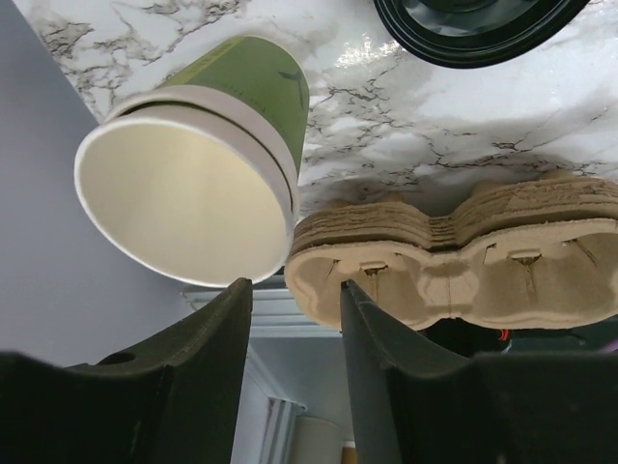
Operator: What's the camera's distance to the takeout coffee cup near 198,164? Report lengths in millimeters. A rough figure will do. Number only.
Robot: 206
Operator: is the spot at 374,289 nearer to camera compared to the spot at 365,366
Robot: Nope
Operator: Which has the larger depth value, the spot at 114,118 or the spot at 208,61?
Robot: spot at 208,61
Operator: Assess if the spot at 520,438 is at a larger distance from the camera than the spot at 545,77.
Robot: Nope
